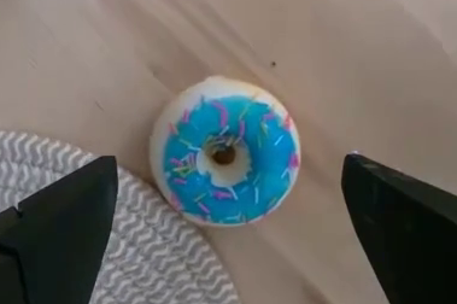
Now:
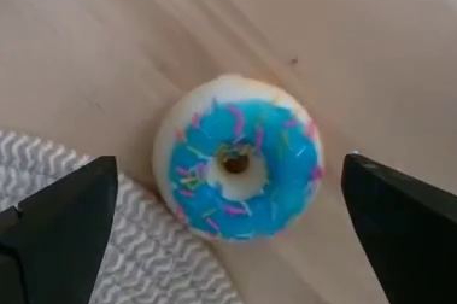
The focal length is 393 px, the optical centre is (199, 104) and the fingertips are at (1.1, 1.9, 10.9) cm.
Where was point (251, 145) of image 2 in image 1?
[235, 136]
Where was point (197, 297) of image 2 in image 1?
[191, 279]
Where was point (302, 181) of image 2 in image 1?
[281, 168]
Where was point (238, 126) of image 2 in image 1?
[222, 119]
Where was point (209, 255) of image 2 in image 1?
[201, 239]
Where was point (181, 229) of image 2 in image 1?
[176, 216]
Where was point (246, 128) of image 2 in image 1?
[230, 121]
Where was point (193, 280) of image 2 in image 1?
[188, 263]
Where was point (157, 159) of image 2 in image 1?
[153, 152]
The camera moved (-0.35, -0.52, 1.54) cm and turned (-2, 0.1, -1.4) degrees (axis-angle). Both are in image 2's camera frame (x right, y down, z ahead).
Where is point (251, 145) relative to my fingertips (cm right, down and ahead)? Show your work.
Match in image 1: (235, 136)
Lens distortion: small
With the camera's turn undone = (235, 136) rotated by (2, -0.1, 1.4) degrees = (234, 123)
Parallax in y = 123 − 145 = -22 px
Pixels from centre = 123 − 104 = 19 px
Depth = (focal length × move down − pixels from centre × move ahead) ÷ parallax = (393 × (-0.52) − 19 × 1.54) ÷ (-22) = (-204.36 − 29.26) ÷ (-22) = -233.62 ÷ (-22) = 10.6 cm
Right of the camera = (x − centre x) × depth ÷ focal length = (251 − 199) × 10.6 ÷ 393 = 1.4 cm
Down from the camera = (y − centre y) × depth ÷ focal length = (145 − 104) × 10.6 ÷ 393 = 1.1 cm
From the fingertips = (right, down, depth) − fingertips = (1.4, 1.1, 10.6) − (1.1, 1.9, 10.9) = (0.3, -0.8, -0.3) cm
Would the fingertips close on that exact spot? yes
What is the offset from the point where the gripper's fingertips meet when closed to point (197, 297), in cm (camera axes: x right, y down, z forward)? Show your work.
Match in image 1: (191, 279)
Lens distortion: small
With the camera's turn undone = (191, 279) rotated by (2, -0.1, 1.4) degrees = (186, 263)
Parallax in y = 263 − 297 = -34 px
Pixels from centre = 263 − 104 = 159 px
Depth = (focal length × move down − pixels from centre × move ahead) ÷ parallax = (393 × (-0.52) − 159 × 1.54) ÷ (-34) = (-204.36 − 244.86) ÷ (-34) = -449.22 ÷ (-34) = 13.2 cm
Right of the camera = (x − centre x) × depth ÷ focal length = (197 − 199) × 13.2 ÷ 393 = -0.1 cm
Down from the camera = (y − centre y) × depth ÷ focal length = (297 − 104) × 13.2 ÷ 393 = 6.5 cm
From the fingertips = (right, down, depth) − fingertips = (-0.1, 6.5, 13.2) − (1.1, 1.9, 10.9) = (-1.2, 4.6, 2.3) cm
Would the fingertips close on that exact spot? no
